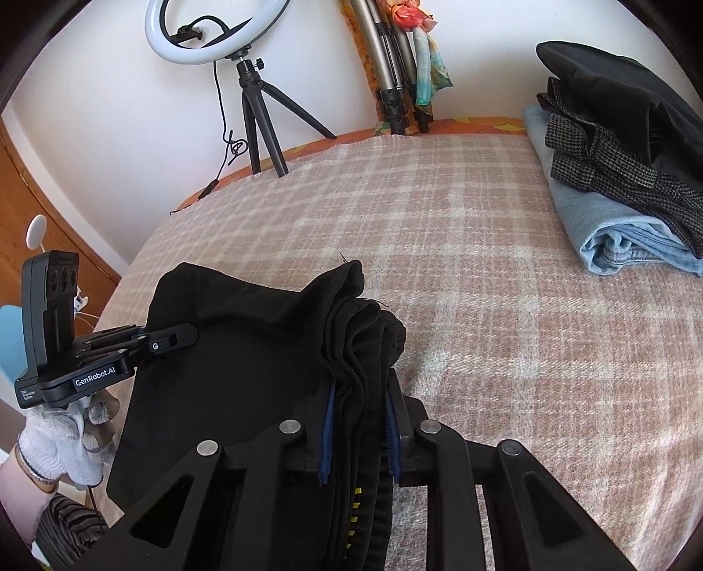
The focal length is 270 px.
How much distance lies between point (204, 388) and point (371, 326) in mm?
128

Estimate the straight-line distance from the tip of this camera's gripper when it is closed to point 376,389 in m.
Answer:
0.028

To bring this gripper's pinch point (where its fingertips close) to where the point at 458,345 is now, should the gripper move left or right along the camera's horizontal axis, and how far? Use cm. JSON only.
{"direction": "right", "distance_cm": 5.2}

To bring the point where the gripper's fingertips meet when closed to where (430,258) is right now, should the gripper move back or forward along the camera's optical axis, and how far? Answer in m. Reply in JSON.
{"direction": "forward", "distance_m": 0.041}

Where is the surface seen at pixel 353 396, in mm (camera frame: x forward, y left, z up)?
(103, 1, -36)

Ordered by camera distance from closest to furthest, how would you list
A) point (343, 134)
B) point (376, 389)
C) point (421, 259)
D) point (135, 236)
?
point (376, 389) < point (421, 259) < point (343, 134) < point (135, 236)

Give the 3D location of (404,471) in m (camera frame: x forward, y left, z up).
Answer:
(0.064, -0.014, -0.046)

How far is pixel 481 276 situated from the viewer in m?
0.149

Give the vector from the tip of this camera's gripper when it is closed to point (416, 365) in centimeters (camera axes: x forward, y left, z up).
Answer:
(0.4, -3.1, 0.6)

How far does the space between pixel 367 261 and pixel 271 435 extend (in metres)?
0.139

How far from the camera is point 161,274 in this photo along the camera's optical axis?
0.331 metres

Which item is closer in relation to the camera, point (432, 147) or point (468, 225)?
point (468, 225)

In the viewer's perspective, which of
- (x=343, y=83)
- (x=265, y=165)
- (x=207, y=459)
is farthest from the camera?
(x=265, y=165)

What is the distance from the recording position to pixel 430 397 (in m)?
0.121

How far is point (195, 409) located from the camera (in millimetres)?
153

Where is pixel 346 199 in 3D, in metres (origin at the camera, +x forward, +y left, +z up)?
(0.244, 0.007, 0.099)

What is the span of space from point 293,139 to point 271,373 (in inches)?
17.41

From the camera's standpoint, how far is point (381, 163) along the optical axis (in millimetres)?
266

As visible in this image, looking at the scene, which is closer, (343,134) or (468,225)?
(468,225)

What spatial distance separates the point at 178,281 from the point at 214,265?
3.16 inches

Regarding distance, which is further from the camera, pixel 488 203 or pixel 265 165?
pixel 265 165

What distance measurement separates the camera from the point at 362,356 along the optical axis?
0.360ft

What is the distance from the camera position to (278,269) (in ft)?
0.716

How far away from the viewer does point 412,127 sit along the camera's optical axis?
0.296 meters

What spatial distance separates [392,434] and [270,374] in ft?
0.304

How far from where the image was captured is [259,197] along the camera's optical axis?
325 millimetres

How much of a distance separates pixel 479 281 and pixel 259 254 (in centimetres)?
19.3
